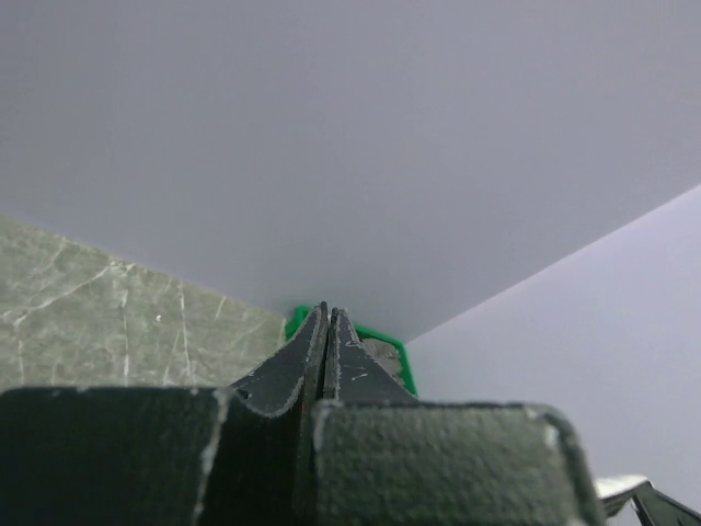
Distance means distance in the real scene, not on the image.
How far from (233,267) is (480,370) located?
58.8 cm

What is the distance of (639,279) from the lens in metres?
0.808

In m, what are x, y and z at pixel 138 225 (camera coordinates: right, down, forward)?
(-0.323, -0.063, 0.655)

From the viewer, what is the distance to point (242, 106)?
0.533 meters

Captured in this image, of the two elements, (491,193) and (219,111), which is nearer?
(219,111)

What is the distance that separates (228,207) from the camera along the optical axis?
0.660m

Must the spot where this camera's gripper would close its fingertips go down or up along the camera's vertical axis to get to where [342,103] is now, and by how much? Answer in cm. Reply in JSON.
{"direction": "up", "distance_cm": 22.7}

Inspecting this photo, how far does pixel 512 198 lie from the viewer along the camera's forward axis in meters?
0.749

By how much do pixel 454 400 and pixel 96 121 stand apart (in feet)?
2.849

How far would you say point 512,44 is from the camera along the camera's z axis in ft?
1.724

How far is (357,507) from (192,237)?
0.717 meters

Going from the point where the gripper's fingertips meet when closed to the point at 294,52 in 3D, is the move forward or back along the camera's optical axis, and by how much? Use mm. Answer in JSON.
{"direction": "forward", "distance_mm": 341}

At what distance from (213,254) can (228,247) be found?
0.033m

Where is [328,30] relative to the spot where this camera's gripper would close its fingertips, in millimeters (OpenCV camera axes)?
(-18, -282, 329)

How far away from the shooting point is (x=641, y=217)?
848 millimetres

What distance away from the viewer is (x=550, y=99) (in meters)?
0.597

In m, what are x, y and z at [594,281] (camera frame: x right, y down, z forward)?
(0.497, 0.031, 0.862)

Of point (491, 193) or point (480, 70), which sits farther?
point (491, 193)

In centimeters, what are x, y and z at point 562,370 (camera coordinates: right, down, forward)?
(42.5, 20.9, 84.7)

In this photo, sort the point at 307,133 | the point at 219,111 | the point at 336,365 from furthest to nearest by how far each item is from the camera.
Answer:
1. the point at 307,133
2. the point at 219,111
3. the point at 336,365

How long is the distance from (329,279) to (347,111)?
14.67 inches

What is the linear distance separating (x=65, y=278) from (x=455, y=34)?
0.618 metres

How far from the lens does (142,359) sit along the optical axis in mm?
634

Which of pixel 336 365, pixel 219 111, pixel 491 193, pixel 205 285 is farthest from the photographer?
pixel 205 285

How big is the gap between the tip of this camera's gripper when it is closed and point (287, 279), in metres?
0.690

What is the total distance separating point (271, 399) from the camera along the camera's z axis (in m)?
0.072

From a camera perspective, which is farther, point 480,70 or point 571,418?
point 571,418
